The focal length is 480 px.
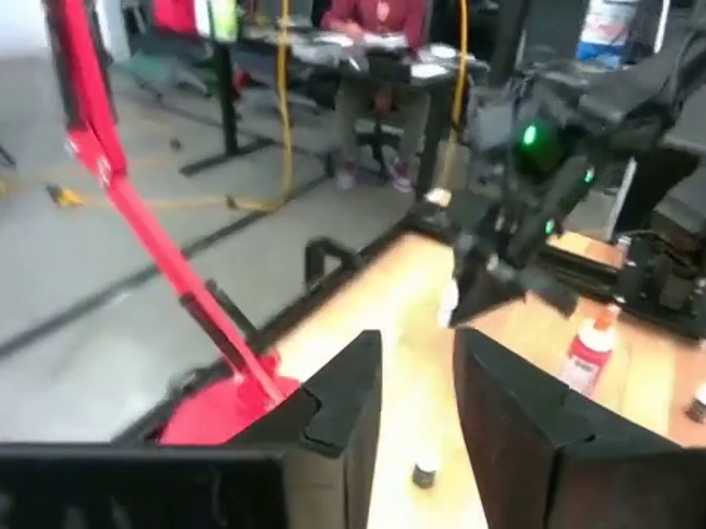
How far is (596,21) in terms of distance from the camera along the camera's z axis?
1190 mm

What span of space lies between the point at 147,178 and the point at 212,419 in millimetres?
2816

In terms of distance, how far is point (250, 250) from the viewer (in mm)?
2287

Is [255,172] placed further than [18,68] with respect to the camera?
No

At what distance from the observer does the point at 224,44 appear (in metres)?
2.455

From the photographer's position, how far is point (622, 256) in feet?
2.379

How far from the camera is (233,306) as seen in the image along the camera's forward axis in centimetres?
38.0

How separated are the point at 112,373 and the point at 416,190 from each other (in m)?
1.748

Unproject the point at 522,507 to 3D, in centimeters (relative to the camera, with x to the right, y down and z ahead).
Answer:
(2.4, 3.5, 6.6)

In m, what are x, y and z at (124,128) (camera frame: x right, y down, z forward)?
(-1.688, -1.006, 3.588)

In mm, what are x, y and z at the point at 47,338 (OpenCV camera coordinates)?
(-1076, 263, 1714)

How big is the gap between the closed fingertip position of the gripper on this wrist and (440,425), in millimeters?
368

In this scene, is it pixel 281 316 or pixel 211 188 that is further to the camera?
pixel 211 188

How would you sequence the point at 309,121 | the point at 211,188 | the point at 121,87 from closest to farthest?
the point at 211,188, the point at 309,121, the point at 121,87

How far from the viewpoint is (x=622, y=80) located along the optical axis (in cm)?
43.1

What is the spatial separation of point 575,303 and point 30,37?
5.188 m

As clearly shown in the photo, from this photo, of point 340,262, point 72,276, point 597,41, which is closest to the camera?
point 340,262

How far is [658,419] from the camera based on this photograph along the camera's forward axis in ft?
1.525

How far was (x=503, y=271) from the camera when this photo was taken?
0.445 m

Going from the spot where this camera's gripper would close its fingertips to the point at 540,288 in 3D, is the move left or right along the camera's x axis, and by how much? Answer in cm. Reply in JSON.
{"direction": "right", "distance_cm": 14.6}

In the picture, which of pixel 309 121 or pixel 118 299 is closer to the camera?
pixel 118 299

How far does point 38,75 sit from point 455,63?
3.843 metres

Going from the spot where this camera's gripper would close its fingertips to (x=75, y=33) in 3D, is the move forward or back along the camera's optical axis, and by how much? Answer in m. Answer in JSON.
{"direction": "forward", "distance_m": 0.206}

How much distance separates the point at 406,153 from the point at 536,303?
7.050ft

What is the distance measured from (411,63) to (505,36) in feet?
4.015

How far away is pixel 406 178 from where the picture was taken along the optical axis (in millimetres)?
2826

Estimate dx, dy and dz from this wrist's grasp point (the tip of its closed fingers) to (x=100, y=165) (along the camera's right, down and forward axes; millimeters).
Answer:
(-202, -94, 252)
